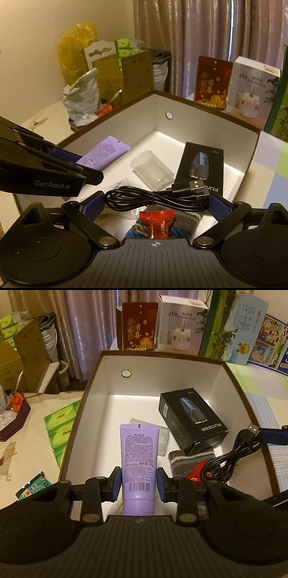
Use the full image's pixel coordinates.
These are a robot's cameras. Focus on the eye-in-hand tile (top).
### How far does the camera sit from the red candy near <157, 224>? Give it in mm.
I'd say 205 mm.

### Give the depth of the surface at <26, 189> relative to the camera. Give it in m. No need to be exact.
Close to 0.08 m.

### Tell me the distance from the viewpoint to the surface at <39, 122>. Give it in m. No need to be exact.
Looks like 1.13 m.

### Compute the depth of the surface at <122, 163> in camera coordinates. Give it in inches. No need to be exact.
The depth is 14 in.

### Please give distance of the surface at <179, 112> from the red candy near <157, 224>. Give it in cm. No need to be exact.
23 cm

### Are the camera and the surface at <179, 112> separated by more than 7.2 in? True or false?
True.

